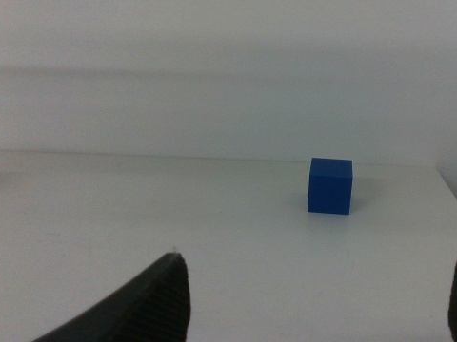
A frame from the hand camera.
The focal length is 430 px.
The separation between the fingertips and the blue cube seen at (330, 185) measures 38.1 centimeters.
